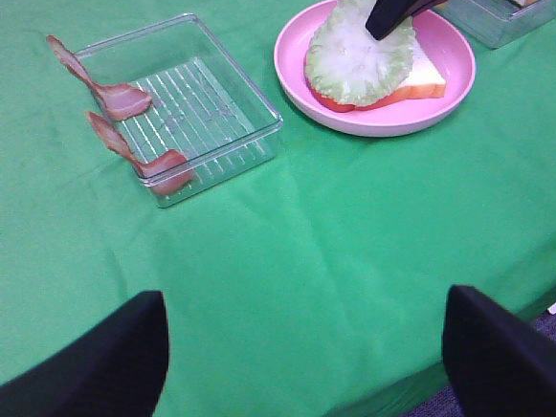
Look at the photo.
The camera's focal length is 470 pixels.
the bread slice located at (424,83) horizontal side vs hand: Right
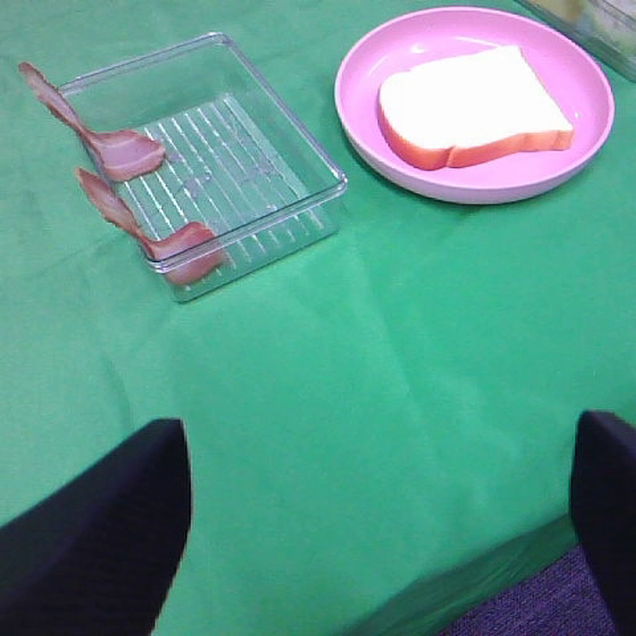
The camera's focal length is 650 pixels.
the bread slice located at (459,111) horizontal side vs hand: Right
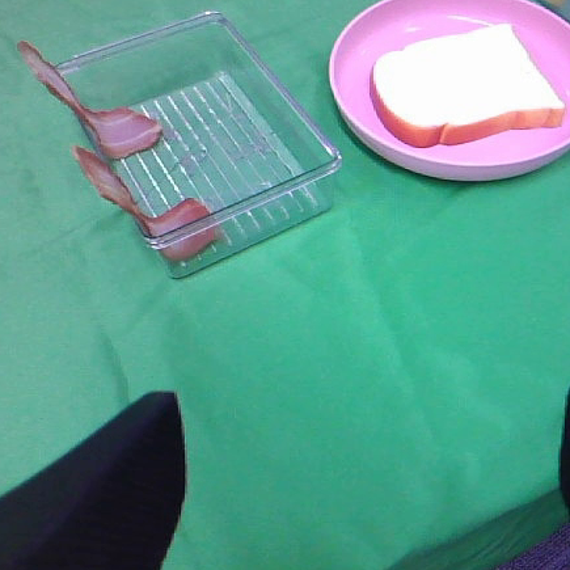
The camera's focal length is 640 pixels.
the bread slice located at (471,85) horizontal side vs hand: Right
